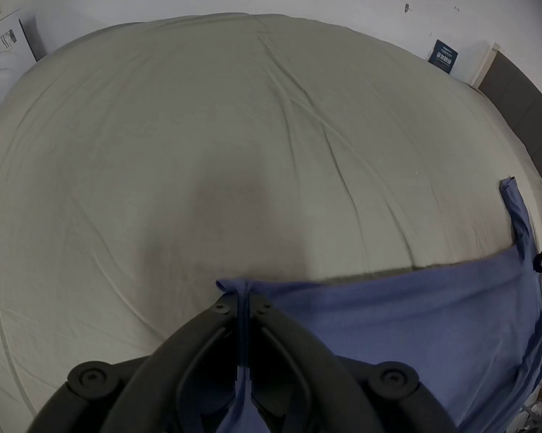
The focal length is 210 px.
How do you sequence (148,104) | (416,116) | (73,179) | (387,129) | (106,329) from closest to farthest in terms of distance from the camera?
(106,329) → (73,179) → (148,104) → (387,129) → (416,116)

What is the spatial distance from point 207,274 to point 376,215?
12.8cm

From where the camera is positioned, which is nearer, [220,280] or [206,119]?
[220,280]

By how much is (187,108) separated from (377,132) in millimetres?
198

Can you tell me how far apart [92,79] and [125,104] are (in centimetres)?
14.7

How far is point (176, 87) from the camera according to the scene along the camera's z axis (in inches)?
7.44

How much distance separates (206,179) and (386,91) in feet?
0.994

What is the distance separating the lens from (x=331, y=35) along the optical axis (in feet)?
1.254

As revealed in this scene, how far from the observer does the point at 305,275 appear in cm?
12.4

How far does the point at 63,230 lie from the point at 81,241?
0.083 ft

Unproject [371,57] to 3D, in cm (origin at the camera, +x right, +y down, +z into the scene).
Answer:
(23.7, -34.0, 33.8)

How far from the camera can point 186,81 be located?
0.640ft

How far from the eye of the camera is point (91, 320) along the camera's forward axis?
0.088m

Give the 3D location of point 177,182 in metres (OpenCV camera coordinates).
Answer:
(-0.067, -0.024, 0.138)

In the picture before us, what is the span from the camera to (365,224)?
0.145 metres

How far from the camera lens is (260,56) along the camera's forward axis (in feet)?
0.806

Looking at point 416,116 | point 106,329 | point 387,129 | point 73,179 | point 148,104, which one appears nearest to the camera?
point 106,329

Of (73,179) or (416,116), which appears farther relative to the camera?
(416,116)

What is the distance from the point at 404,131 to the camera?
0.688 ft

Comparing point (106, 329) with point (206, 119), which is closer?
point (106, 329)

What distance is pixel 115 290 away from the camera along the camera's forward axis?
0.100 meters

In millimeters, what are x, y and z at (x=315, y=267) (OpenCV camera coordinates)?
(28, 32, 127)

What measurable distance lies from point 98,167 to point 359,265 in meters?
0.220
